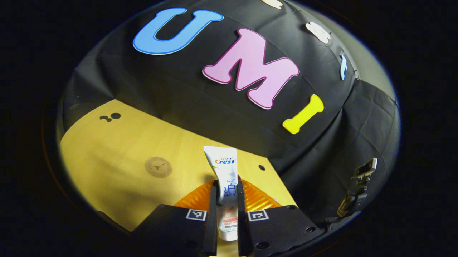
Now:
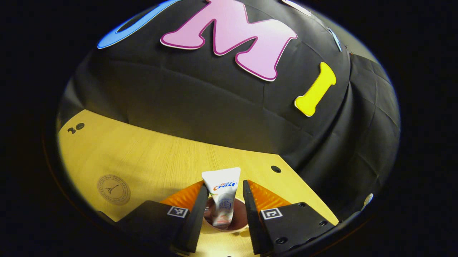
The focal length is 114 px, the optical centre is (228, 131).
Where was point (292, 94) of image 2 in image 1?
[282, 117]
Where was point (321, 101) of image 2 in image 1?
[306, 124]
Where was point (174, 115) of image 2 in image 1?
[201, 121]
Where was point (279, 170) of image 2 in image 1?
[264, 169]
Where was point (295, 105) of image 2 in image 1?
[283, 125]
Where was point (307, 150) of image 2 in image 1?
[290, 159]
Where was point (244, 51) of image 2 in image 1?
[255, 88]
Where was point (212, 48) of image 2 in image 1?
[235, 83]
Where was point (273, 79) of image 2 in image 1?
[269, 108]
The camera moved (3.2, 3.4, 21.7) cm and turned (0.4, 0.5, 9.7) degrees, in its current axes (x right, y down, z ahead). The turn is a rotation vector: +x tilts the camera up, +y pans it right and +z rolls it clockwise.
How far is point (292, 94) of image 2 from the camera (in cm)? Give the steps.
Match in image 1: (282, 117)
Lens distortion: too large to triangulate
Estimated depth ≈ 37.0 cm
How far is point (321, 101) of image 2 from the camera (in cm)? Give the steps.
Match in image 1: (306, 124)
Lens distortion: too large to triangulate
Estimated depth ≈ 41.0 cm
